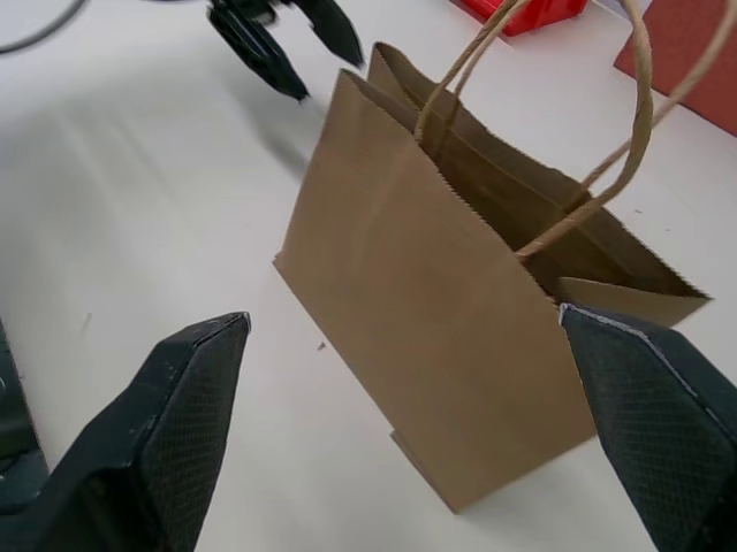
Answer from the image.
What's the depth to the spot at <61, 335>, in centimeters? ~26.8cm
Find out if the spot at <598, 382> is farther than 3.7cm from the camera yes
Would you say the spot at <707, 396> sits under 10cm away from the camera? yes
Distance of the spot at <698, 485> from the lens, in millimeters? ~61mm
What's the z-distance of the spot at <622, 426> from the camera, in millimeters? ~79mm
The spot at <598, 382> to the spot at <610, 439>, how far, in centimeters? ~1.1cm
